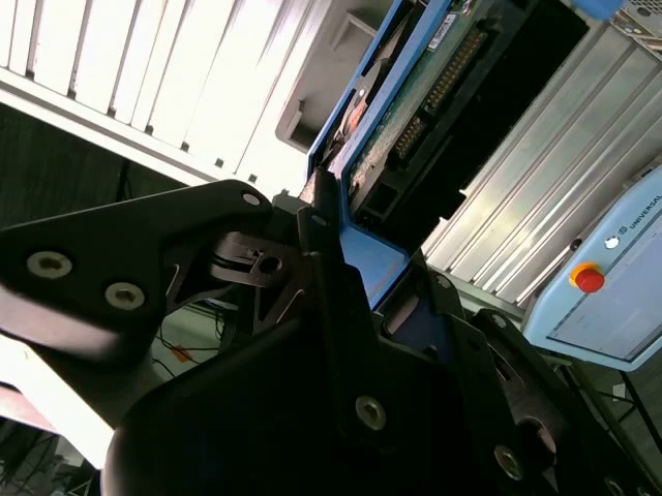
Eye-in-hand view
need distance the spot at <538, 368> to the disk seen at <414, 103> 8.2 cm.
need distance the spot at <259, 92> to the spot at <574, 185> 37.5 cm.
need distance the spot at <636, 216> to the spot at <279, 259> 50.4 cm.
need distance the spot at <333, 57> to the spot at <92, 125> 26.3 cm.
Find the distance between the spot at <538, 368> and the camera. 10.7 cm.
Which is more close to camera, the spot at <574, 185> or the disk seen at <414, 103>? The disk seen at <414, 103>.
